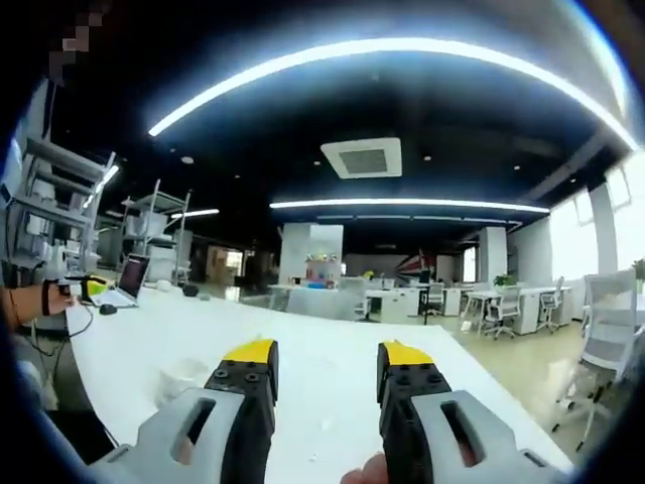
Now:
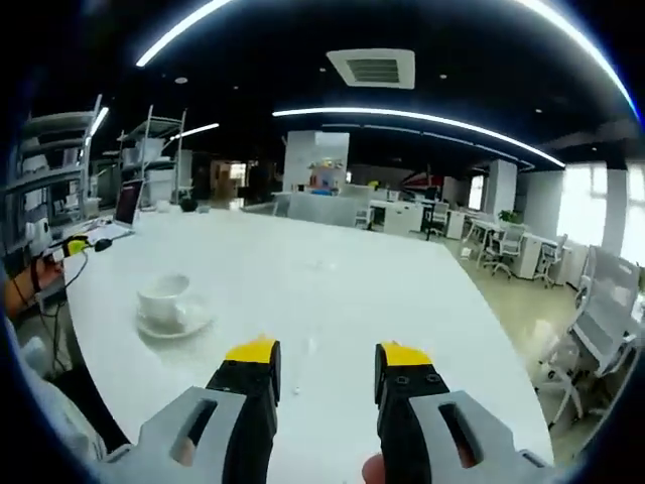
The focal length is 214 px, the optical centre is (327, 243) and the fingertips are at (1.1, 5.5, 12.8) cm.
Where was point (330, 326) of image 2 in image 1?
[337, 407]
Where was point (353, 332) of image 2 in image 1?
[357, 408]
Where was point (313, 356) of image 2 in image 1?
[325, 433]
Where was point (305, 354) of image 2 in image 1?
[318, 431]
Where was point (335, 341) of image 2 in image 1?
[343, 418]
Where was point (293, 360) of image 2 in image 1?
[308, 434]
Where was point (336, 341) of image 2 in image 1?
[344, 418]
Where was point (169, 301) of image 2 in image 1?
[180, 382]
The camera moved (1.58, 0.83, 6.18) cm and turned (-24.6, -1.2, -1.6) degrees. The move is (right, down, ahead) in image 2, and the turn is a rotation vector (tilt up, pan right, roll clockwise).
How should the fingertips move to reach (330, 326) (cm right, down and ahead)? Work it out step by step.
Same point in image 1: (337, 407)
Lens distortion: too large to triangulate
Estimated depth ≈ 34.9 cm
Right of the camera ≈ 0.5 cm
Down from the camera ≈ 14.2 cm
Offset = (right, down, depth) - fingertips = (0.5, 14.2, 34.9) - (1.1, 5.5, 12.8) = (-0.6, 8.7, 22.1) cm
Would closing now pinch that exact spot? no
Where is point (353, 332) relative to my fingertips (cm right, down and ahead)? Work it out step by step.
Same point in image 1: (357, 408)
Lens distortion: too large to triangulate
Estimated depth ≈ 33.6 cm
Right of the camera ≈ 4.3 cm
Down from the camera ≈ 14.9 cm
Offset = (right, down, depth) - fingertips = (4.3, 14.9, 33.6) - (1.1, 5.5, 12.8) = (3.2, 9.4, 20.8) cm
Would closing now pinch that exact spot? no
